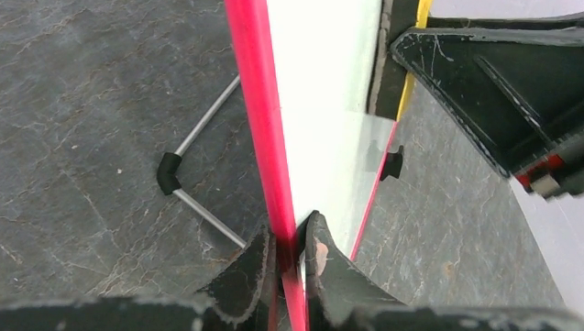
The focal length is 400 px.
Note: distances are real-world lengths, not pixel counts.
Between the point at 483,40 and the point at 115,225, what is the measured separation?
201 millimetres

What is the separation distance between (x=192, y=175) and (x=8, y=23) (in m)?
0.126

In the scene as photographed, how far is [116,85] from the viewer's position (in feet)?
0.782

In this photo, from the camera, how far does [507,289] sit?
19.16 inches

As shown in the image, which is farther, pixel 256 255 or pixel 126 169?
pixel 126 169

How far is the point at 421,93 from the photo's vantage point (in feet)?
1.597

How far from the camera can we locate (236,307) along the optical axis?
0.070 m

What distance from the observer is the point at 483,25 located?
0.191 meters

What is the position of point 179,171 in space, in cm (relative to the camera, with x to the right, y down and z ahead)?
(-7.0, 0.4, 24.8)

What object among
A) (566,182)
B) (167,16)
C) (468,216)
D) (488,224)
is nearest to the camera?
(566,182)

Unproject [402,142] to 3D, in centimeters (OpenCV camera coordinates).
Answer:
(12.0, -2.5, 42.7)

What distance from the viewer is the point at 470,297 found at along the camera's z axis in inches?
16.72

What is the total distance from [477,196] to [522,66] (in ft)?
1.251

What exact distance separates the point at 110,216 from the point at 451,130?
0.434 metres

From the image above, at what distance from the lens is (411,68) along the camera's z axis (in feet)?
0.595

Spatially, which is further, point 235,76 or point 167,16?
point 235,76

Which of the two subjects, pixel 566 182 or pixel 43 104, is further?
pixel 43 104

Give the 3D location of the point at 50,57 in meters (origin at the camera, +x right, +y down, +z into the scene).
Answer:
(-0.133, -0.059, 0.219)

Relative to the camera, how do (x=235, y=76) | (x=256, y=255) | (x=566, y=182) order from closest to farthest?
(x=256, y=255), (x=566, y=182), (x=235, y=76)

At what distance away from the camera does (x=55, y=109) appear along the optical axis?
0.212 m

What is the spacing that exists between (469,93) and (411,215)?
0.786 ft

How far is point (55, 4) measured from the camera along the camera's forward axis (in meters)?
0.230

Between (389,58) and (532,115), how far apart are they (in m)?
0.066
